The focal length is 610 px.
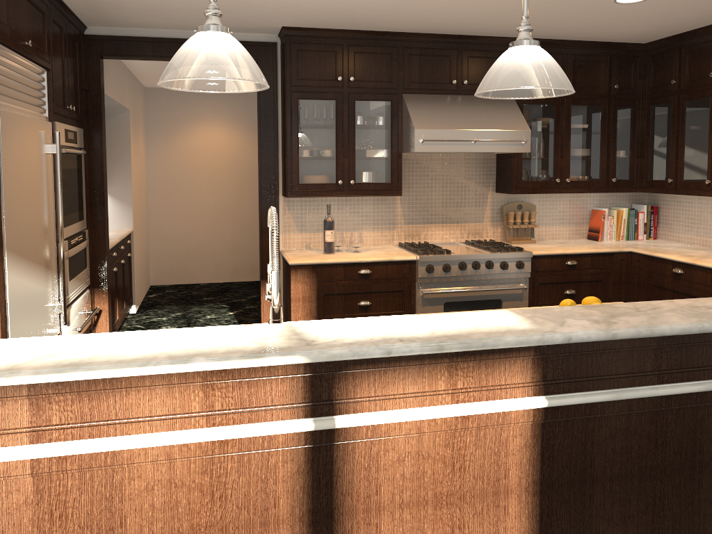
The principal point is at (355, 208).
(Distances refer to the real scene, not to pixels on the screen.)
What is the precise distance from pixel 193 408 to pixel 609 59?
4690 mm

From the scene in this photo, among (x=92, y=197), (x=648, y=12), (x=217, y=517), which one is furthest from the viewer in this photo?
(x=92, y=197)

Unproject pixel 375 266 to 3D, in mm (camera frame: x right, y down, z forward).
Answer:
(144, 420, 4466)

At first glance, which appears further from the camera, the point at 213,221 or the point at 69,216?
the point at 213,221

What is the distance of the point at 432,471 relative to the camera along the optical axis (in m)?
1.73

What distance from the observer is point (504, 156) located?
16.8 ft

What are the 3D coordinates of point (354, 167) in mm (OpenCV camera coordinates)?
(-8, -319, 4692)

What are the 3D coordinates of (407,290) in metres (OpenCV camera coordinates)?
(0.38, 0.60, 4.53)

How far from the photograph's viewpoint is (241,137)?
8241 millimetres

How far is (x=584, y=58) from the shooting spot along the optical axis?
506 cm

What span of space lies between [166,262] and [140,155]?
157cm

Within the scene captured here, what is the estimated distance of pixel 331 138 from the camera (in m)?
4.64

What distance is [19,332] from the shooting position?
288 centimetres

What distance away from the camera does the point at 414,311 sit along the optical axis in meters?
4.55

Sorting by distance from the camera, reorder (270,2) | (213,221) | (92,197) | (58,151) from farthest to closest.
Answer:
(213,221)
(92,197)
(270,2)
(58,151)

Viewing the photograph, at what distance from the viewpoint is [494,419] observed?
175 cm

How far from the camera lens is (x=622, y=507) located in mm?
1882

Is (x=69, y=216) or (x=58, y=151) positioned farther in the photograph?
(x=69, y=216)

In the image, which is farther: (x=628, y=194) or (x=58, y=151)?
(x=628, y=194)

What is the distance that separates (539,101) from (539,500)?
12.3 ft

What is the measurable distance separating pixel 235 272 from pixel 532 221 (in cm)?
448

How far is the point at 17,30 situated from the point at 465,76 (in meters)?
3.13

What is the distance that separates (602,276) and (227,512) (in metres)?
4.02
